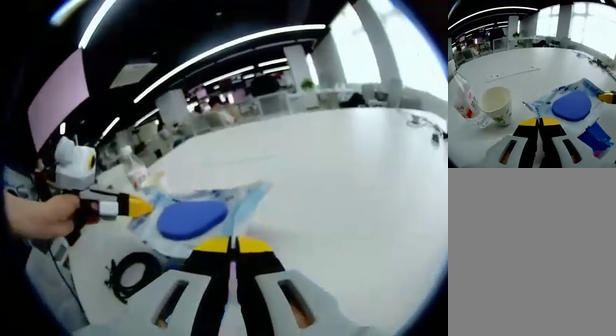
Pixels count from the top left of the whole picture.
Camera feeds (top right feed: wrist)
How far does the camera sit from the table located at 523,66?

It's roughly 0.428 meters from the lens.

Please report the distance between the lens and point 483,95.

It's roughly 0.140 meters from the lens.

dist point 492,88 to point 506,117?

I'd say 0.073 meters.

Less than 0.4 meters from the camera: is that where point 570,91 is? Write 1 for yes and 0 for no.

1

